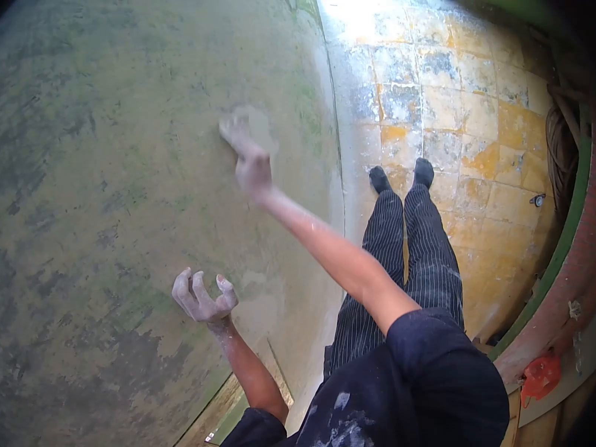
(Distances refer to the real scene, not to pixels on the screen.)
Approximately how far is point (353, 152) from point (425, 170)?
1.201 feet

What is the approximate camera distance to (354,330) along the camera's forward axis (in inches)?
20.71

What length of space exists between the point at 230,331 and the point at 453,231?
1.193m

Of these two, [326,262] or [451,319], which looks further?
[326,262]

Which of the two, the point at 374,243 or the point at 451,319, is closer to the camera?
the point at 451,319

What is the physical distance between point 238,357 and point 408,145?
105.1 centimetres

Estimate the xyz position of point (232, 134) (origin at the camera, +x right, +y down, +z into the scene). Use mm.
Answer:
(-117, -166, 390)

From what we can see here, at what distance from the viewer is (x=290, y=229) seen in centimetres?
39.5

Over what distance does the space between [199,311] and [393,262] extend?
63.1 cm

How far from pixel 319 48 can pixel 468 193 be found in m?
0.953

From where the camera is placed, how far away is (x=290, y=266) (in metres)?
0.718

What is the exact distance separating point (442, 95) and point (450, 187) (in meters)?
0.436

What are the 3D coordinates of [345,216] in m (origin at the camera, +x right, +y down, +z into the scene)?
(0.270, -0.040, 1.290)

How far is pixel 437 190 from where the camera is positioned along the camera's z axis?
98.2cm

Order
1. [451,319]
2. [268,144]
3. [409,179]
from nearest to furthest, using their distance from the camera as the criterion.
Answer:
[451,319], [268,144], [409,179]

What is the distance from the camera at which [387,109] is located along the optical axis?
89.4cm

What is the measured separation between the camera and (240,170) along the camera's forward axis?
0.399m

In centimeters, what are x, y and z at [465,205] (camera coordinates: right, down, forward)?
(86.0, -10.2, 93.8)

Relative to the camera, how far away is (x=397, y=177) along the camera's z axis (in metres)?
1.058

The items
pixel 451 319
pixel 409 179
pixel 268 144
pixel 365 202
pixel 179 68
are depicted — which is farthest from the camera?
pixel 365 202

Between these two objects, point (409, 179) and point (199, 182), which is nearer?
point (199, 182)

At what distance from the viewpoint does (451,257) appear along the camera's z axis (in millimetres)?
557

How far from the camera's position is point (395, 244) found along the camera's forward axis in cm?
81.3
